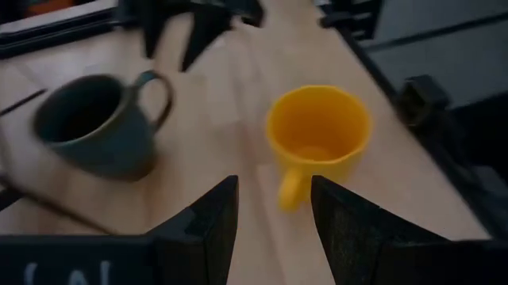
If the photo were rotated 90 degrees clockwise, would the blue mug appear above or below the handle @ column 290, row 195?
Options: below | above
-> above
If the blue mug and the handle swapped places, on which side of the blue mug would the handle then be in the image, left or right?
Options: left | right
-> left
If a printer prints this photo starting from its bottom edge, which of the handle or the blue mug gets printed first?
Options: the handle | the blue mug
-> the handle
